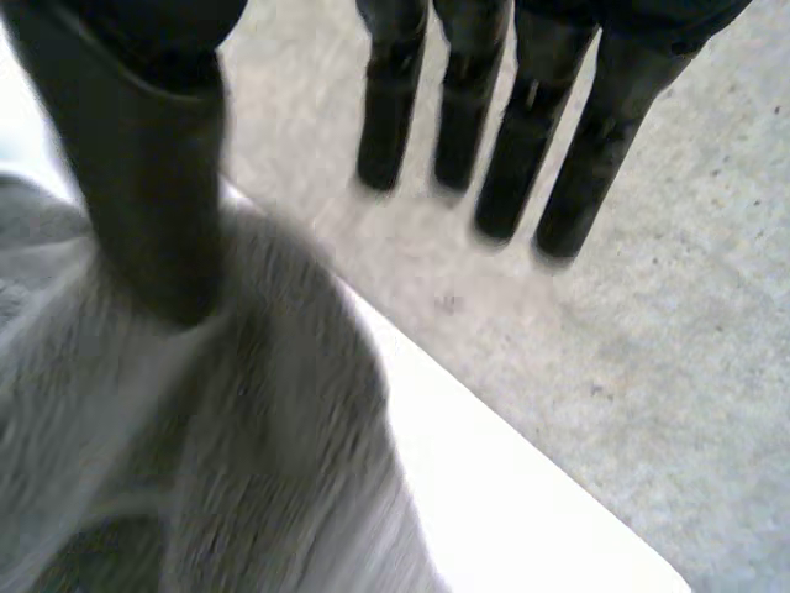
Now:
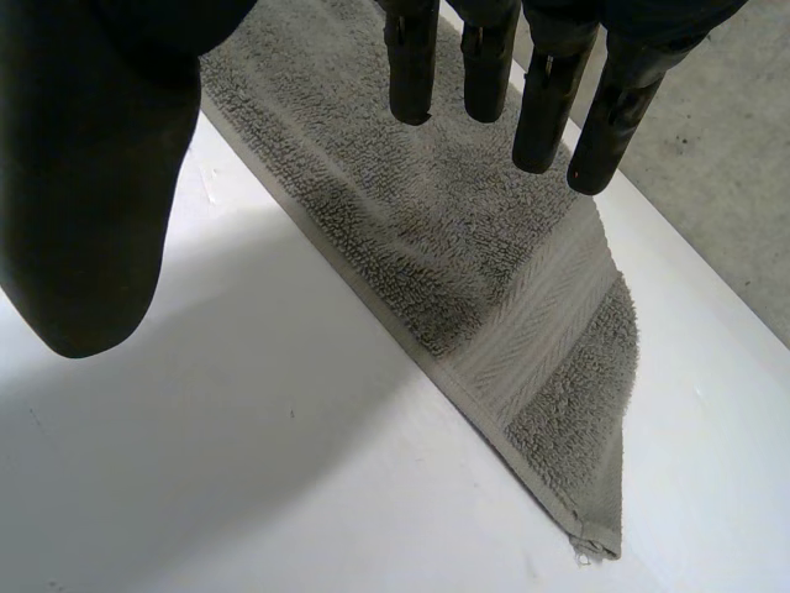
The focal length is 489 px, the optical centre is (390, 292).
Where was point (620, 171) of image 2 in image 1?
[401, 332]
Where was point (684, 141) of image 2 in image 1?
[452, 301]
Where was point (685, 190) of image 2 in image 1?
[464, 347]
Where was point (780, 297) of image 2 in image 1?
[567, 441]
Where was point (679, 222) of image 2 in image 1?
[465, 379]
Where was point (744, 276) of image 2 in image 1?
[533, 424]
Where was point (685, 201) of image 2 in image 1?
[466, 358]
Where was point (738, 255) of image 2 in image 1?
[523, 405]
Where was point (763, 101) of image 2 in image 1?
[508, 263]
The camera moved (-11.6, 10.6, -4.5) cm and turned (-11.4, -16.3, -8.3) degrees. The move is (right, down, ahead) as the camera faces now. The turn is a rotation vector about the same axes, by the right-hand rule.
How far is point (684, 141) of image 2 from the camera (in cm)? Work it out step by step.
Same point in image 1: (452, 301)
Lens distortion: small
With the camera's turn undone = (452, 301) rotated by (11.4, 16.3, 8.3) degrees = (610, 220)
Disparity in y = 220 - 141 = 79 px
Pixels from centre = 220 - 292 = -72 px
Depth = (focal length × move down - pixels from centre × move ahead) / disparity = (489 × 10.6 - (-72) × (-4.5)) / 79 = (5183.4 - 324) / 79 = 4859.4 / 79 = 61.5 cm
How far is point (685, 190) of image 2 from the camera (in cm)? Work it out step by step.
Same point in image 1: (464, 347)
Lens distortion: small
With the camera's turn undone = (464, 347) rotated by (11.4, 16.3, 8.3) degrees = (614, 271)
Disparity in y = 271 - 190 = 81 px
Pixels from centre = 271 - 292 = -21 px
Depth = (focal length × move down - pixels from centre × move ahead) / disparity = (489 × 10.6 - (-21) × (-4.5)) / 81 = (5183.4 - 94.5) / 81 = 5088.9 / 81 = 62.8 cm
